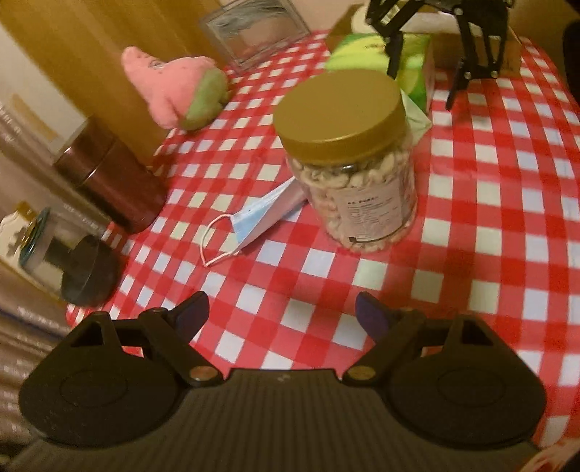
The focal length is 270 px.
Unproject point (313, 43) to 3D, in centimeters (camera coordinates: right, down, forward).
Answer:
(7.0, -44.6, 53.4)

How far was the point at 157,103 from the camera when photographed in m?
0.412

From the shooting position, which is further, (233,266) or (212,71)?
(212,71)

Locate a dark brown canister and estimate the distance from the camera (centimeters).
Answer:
(112, 174), 34.5 centimeters

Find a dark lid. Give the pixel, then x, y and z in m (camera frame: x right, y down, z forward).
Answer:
[90,272], at (-0.292, 0.065, 0.332)

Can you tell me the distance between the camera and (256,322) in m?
0.256

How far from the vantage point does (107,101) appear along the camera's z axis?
0.420m

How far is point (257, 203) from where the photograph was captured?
341 mm

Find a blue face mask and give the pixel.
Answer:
(261, 214)

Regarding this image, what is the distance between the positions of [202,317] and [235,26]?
0.642 meters

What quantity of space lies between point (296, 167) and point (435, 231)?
146 mm

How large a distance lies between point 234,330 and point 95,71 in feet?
1.788

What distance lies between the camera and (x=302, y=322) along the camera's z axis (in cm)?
23.8

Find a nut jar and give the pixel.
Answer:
(347, 159)

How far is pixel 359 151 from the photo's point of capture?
15.3cm

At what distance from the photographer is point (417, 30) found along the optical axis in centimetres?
30.9

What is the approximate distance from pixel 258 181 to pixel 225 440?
1.109 feet

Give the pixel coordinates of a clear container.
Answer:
(253, 32)

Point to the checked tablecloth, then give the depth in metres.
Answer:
[489, 217], 0.208 metres

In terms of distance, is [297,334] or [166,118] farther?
[166,118]

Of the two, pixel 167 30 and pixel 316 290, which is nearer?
pixel 316 290

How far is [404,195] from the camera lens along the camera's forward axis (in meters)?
0.196

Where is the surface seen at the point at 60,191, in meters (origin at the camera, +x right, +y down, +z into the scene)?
(-1.083, -0.188, 0.973)
